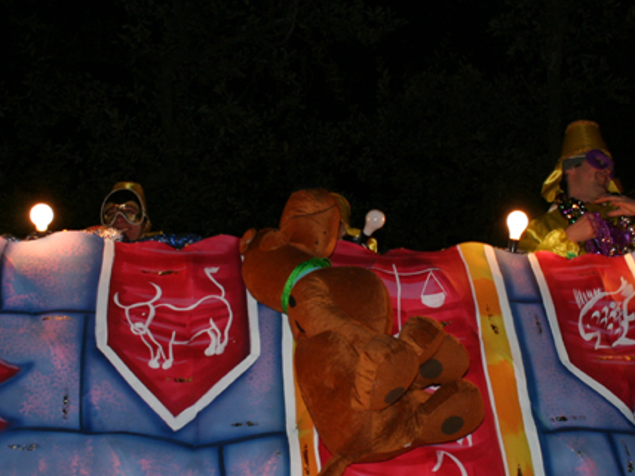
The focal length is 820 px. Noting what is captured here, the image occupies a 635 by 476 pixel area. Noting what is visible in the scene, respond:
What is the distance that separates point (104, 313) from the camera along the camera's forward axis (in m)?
2.49

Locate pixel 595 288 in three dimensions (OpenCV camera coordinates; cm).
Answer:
(93, 17, 272)

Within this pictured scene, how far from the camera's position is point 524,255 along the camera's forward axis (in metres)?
2.81

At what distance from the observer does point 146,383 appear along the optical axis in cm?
238

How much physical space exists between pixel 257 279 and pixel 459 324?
662 millimetres

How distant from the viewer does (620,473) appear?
2338mm

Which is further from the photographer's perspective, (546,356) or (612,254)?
(612,254)

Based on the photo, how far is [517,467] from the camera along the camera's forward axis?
2.33m

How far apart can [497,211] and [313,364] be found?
271 inches

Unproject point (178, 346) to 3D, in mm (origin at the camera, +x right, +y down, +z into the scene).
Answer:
(-410, 321, 2469)

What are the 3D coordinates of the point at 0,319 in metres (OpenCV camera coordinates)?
(-0.92, 0.24, 2.45)

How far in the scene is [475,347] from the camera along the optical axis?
2.51 m

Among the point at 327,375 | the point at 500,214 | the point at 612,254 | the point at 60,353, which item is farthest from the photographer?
the point at 500,214

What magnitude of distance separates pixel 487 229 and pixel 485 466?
21.8 ft

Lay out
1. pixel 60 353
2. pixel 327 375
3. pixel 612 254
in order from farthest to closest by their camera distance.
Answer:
1. pixel 612 254
2. pixel 60 353
3. pixel 327 375

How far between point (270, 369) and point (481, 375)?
24.9 inches

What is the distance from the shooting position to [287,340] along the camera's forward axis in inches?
97.8

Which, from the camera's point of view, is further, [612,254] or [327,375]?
[612,254]

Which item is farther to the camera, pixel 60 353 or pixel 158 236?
pixel 158 236

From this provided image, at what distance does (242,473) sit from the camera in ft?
7.37

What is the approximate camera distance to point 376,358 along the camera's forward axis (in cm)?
190

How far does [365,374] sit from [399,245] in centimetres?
716

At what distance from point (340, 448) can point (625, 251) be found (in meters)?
1.87
